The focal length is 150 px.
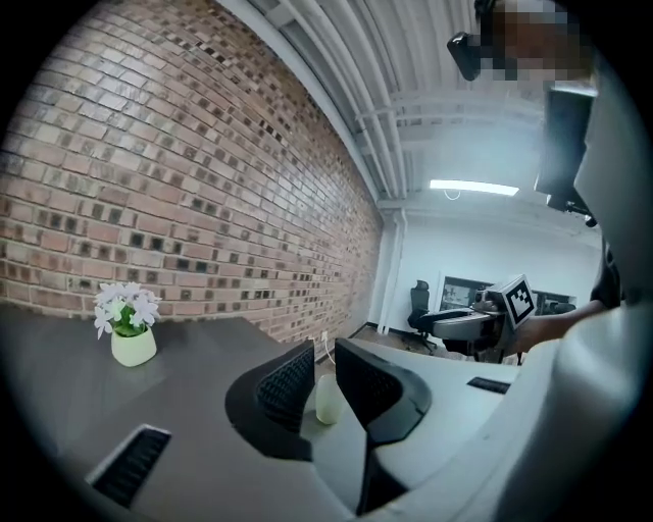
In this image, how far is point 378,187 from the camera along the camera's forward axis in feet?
8.345

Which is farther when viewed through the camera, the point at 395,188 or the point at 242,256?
the point at 395,188

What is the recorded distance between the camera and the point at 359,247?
209.9 cm

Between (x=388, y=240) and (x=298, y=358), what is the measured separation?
344.0cm

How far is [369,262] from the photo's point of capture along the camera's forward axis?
264.3 cm

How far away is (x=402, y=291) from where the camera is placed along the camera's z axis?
2.793 metres

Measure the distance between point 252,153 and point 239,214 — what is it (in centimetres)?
32.2

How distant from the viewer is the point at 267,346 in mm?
524

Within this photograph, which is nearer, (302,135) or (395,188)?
(302,135)

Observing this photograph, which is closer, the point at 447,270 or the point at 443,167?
the point at 443,167

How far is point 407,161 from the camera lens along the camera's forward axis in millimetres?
1978

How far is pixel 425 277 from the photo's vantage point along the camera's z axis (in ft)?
8.648

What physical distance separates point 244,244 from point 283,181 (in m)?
0.436

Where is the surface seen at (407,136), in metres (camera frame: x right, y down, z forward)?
(0.943, -1.449, 1.374)

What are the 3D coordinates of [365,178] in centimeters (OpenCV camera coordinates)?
(55.4, -115.0, 197.9)

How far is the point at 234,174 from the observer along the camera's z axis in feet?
1.926

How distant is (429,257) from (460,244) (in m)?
0.690

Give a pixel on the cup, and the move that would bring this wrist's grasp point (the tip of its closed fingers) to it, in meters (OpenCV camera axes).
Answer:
[328, 399], offset (-0.004, 0.249, 0.159)
